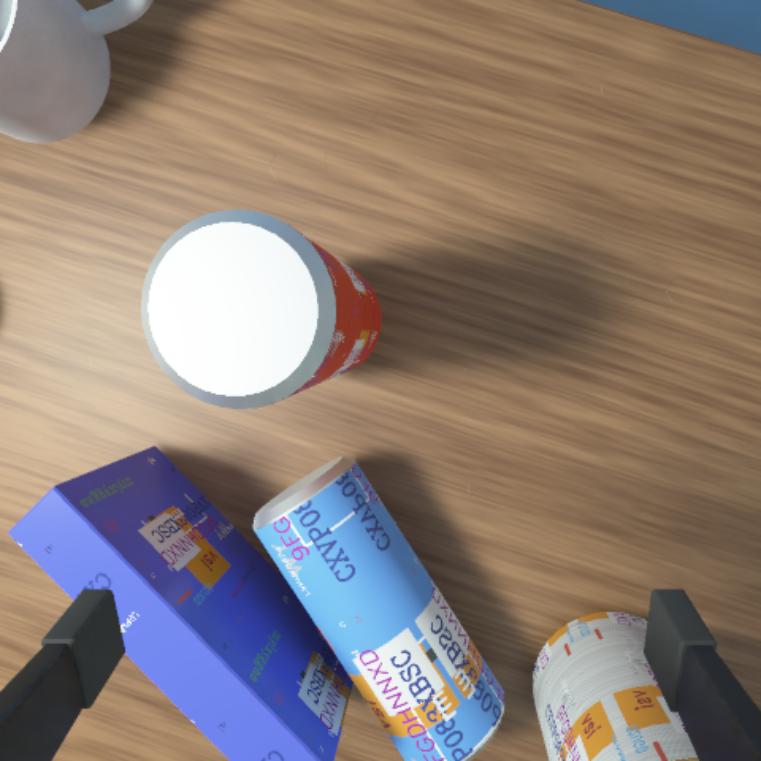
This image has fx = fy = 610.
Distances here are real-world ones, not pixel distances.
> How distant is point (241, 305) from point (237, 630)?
148 mm
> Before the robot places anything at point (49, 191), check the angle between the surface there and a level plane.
0 degrees
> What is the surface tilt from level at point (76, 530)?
0 degrees
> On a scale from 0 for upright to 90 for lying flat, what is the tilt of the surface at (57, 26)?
2 degrees
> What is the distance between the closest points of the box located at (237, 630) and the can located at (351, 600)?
4 mm
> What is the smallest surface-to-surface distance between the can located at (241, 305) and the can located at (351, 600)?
36 mm
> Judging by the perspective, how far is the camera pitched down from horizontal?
83 degrees
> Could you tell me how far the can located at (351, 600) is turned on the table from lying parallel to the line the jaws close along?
58 degrees
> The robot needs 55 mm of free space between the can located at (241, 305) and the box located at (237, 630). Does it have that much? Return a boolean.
true
